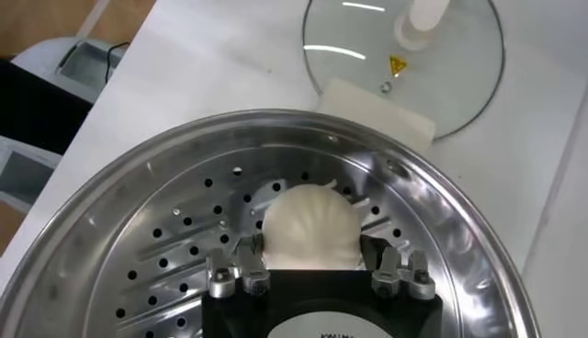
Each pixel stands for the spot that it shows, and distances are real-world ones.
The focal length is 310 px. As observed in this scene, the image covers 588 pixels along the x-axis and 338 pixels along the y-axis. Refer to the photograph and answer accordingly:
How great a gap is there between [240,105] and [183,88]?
7.9cm

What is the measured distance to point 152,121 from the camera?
39.5 centimetres

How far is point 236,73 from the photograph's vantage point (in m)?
0.41

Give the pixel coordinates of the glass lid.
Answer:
[458, 88]

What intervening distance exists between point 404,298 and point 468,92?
1.212ft

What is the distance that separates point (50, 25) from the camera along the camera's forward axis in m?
1.16

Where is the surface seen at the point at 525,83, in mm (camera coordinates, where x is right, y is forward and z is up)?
(319, 423, 125)

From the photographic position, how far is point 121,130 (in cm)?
39.1

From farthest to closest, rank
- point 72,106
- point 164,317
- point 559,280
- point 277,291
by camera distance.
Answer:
1. point 72,106
2. point 559,280
3. point 164,317
4. point 277,291

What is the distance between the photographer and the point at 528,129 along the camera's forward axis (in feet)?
1.36

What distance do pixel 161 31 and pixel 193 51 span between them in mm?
53

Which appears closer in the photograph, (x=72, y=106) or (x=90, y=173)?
(x=90, y=173)

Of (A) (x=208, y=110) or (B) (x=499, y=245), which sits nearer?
(B) (x=499, y=245)

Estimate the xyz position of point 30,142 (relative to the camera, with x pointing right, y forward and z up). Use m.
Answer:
(-0.673, 0.763, 0.075)

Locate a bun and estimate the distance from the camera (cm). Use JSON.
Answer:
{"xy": [306, 227], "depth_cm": 22.0}

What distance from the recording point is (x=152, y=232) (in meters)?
0.23

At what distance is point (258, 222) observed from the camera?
23.8 cm

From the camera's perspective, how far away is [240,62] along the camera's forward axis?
412mm

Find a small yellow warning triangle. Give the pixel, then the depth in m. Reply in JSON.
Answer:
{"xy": [397, 65], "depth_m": 0.400}

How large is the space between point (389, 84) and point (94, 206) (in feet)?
1.20
